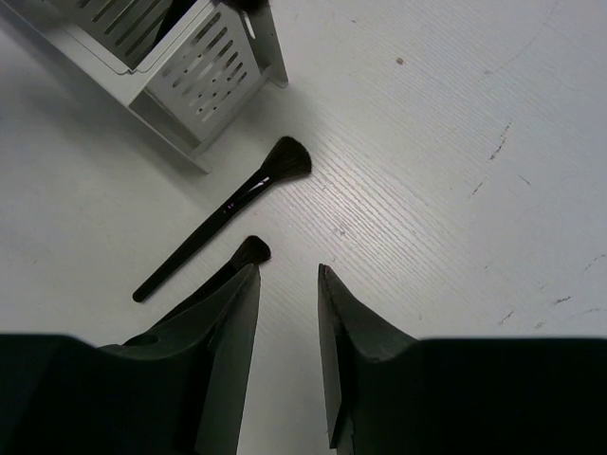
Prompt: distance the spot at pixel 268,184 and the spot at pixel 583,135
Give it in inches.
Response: About 10.2 inches.

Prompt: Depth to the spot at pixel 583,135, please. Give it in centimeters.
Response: The depth is 29.8 centimeters.

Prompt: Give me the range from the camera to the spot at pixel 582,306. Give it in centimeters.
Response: Around 28.3 centimeters.

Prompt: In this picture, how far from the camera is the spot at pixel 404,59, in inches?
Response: Depth: 12.6 inches.

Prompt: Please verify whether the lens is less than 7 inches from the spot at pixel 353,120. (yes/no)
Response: No

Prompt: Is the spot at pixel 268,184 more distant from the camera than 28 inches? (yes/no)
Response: No

